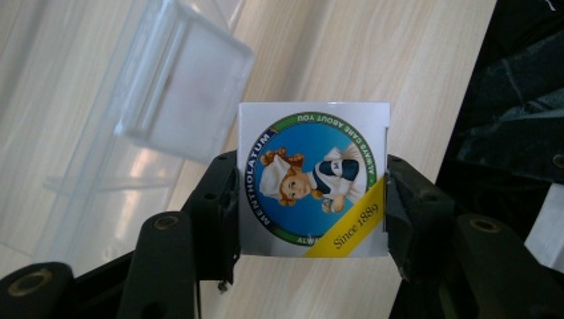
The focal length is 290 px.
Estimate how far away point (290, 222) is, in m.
0.089
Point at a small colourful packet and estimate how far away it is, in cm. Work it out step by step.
Pixel: (311, 149)
Edge pixels: (313, 103), (313, 257)
Span in the image = 257 − 103 = 154 px
True span ≈ 4.7 cm
Depth = focal length × true span / span in the image = 290 × 4.7 / 154 = 8.9 cm
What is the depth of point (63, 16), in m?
0.234
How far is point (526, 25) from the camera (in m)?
0.248
